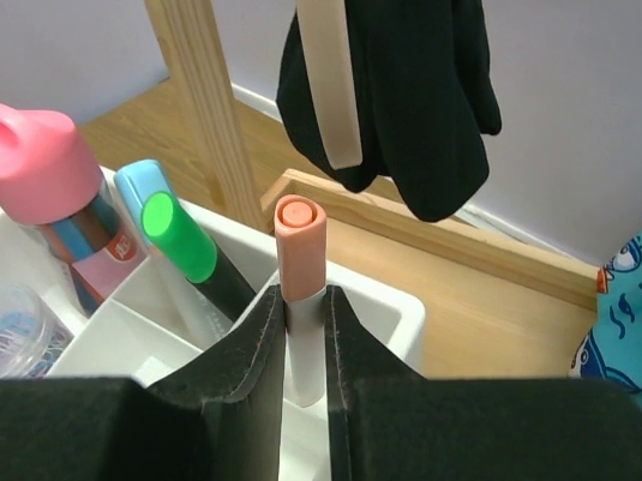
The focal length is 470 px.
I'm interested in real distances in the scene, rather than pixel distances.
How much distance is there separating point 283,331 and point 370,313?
0.267ft

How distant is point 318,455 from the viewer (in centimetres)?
21.1

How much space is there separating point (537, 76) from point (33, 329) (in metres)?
0.448

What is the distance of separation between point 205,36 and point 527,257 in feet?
1.167

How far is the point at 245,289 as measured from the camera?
8.92 inches

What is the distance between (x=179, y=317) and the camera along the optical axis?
0.245 metres

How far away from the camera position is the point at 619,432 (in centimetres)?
3.2

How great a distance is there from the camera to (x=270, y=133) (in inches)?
28.32

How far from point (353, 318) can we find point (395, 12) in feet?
0.362

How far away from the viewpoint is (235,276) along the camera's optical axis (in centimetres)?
21.8

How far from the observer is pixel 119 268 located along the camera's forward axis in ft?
0.758

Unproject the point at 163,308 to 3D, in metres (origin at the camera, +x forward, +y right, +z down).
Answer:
(0.240, -0.080, 0.035)

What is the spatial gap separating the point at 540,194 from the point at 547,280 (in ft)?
0.336

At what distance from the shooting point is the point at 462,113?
19.2 cm

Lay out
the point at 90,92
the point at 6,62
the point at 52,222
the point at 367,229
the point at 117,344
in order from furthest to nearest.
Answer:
the point at 90,92 → the point at 6,62 → the point at 367,229 → the point at 117,344 → the point at 52,222

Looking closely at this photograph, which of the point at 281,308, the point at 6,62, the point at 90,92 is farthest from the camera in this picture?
the point at 90,92

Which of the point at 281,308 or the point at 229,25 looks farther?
the point at 229,25

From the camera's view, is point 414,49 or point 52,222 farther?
point 52,222

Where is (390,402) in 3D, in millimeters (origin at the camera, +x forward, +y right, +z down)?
(33, 5, 11)

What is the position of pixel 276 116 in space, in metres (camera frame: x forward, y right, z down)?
(0.749, -0.071, -0.197)

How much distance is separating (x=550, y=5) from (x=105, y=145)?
638 mm

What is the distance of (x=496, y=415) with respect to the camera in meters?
0.033

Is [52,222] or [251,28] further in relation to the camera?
[251,28]
